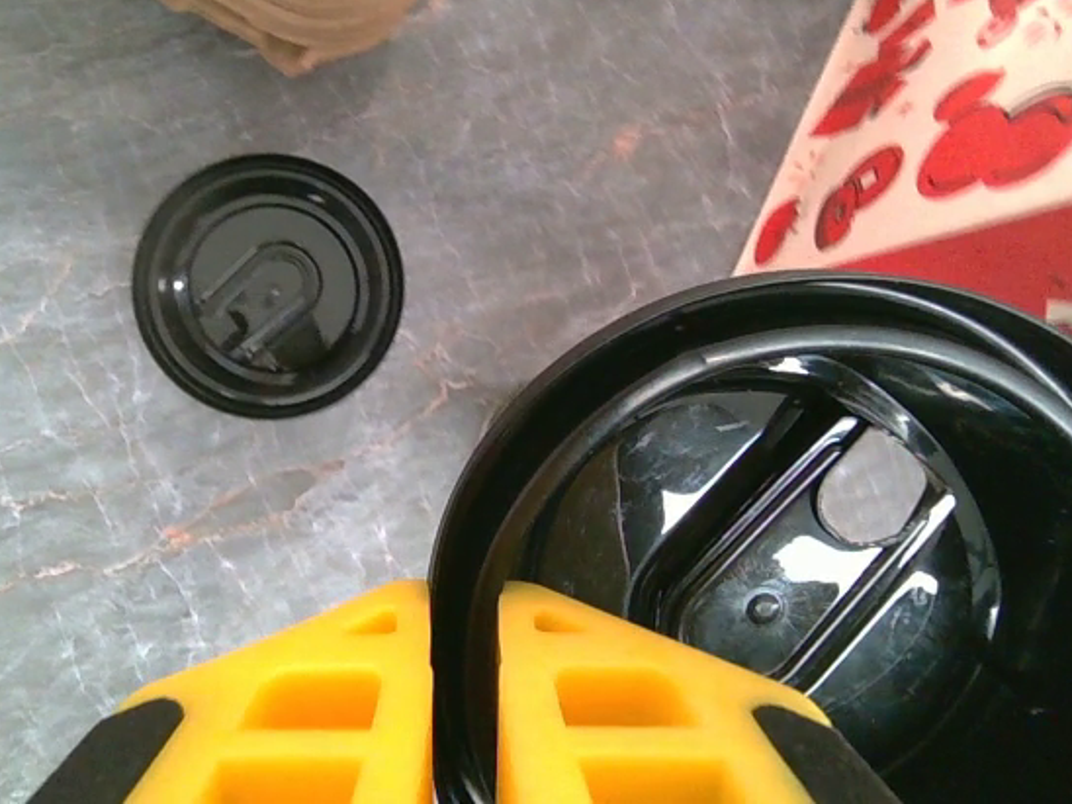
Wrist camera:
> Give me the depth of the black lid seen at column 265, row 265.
10.7 in
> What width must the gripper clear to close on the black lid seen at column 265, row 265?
3.5 in
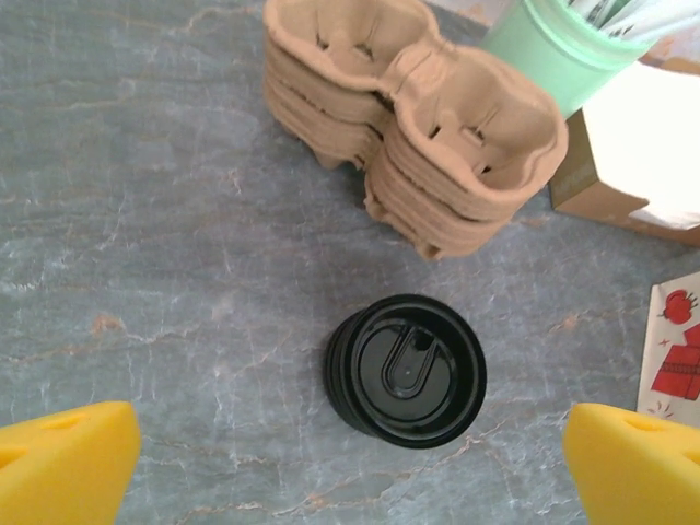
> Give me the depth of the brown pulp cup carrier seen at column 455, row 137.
12.2 in
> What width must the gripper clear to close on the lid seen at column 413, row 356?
3.4 in
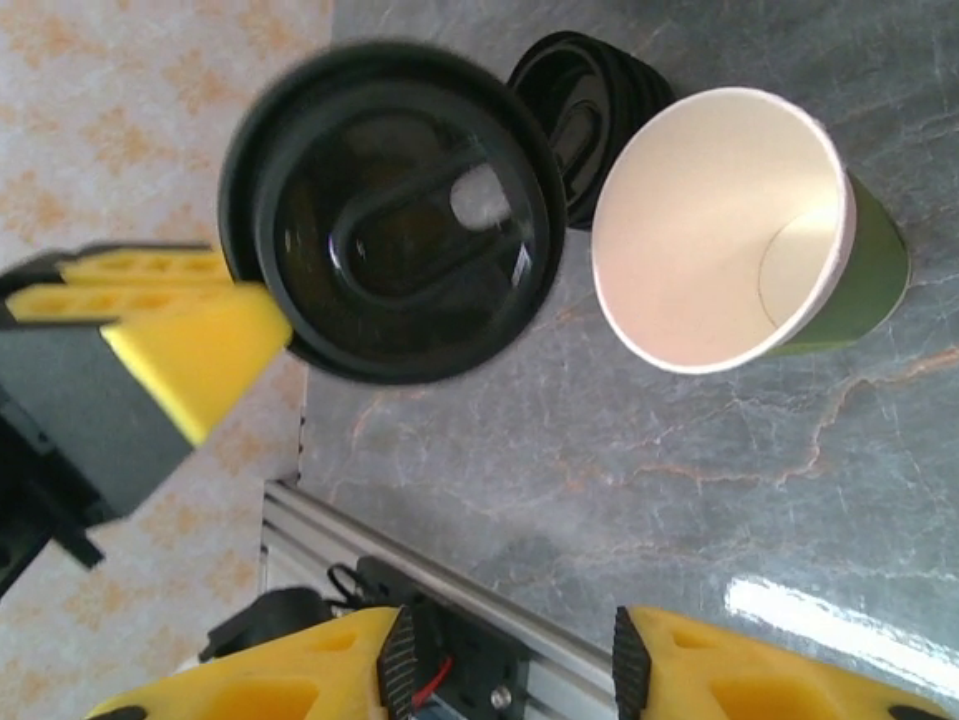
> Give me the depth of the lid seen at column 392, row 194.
6.0 in
